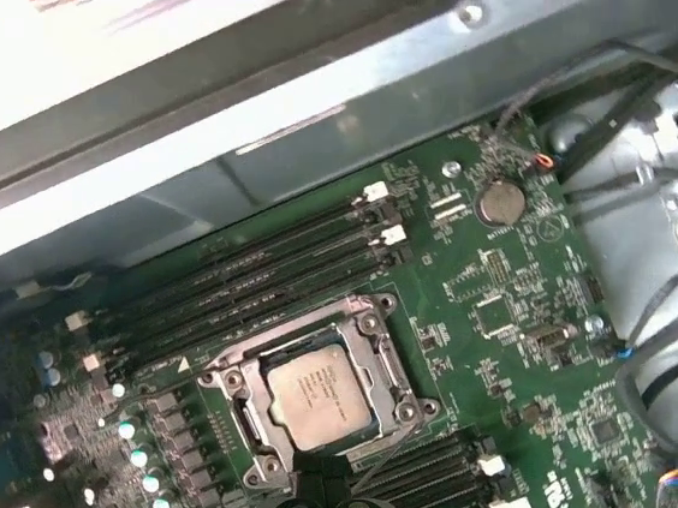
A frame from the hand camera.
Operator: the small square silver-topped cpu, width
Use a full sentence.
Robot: A gripper closing on the small square silver-topped cpu needs an opening of about 44 mm.
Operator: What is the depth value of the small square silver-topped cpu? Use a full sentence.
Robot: Along the camera's viewing axis, the small square silver-topped cpu is 226 mm out.
